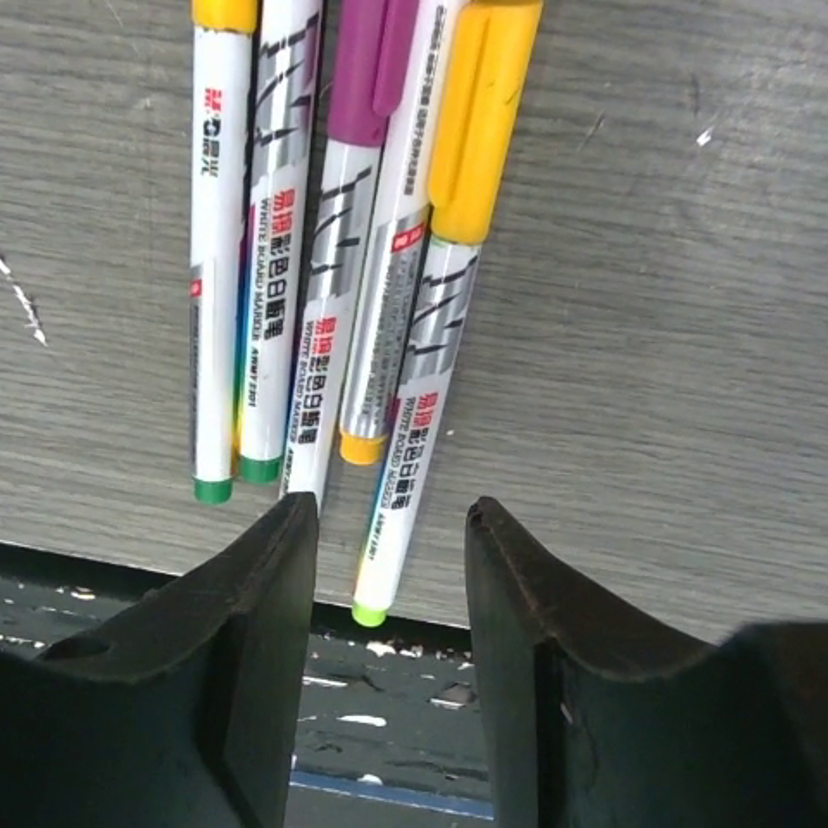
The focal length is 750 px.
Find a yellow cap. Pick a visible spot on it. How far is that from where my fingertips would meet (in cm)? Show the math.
Where the fingertips would meet: pixel (386, 514), depth ≈ 14.9 cm
Yellow cap: pixel (494, 35), depth ≈ 12.1 cm
Ahead = object depth - fingertip depth = 12.1 - 14.9 = -2.8 cm
Right of the fingertips ≈ 1.8 cm
Down from the fingertips ≈ -8.1 cm
Total distance = √(ahead² + right² + down²) = √((-2.8)² + 1.8² + (-8.1)²) = 8.8 cm
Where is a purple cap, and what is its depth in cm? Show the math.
Location: (352, 121)
Edge pixels: (336, 64), (404, 75)
Size in the image = √((404 - 336)² + (75 - 64)²) = 69 px
True size ≈ 1.2 cm
Distance = focal length × true size / size in the image = 750 × 1.2 / 69 = 13.0 cm
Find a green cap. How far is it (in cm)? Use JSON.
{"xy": [366, 616], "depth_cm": 18.9}
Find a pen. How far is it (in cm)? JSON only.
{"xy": [454, 233], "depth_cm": 13.8}
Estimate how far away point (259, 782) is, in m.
0.088
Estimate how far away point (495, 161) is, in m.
0.132
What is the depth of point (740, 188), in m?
0.139
